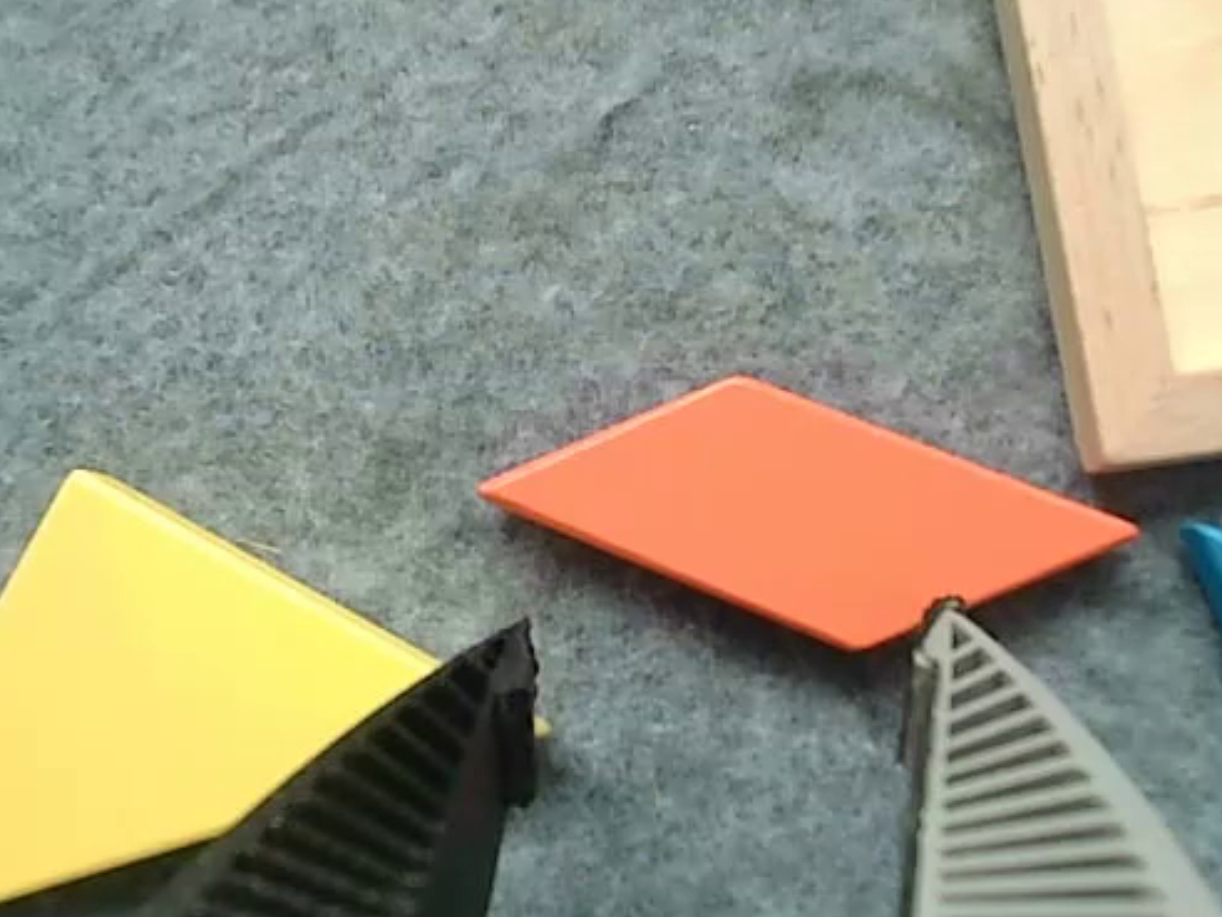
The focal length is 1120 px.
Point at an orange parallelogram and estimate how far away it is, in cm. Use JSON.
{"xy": [805, 510], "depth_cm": 12.8}
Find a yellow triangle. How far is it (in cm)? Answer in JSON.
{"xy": [108, 699], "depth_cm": 13.4}
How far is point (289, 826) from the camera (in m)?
0.093
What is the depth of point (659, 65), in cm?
14.5
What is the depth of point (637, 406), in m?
0.140
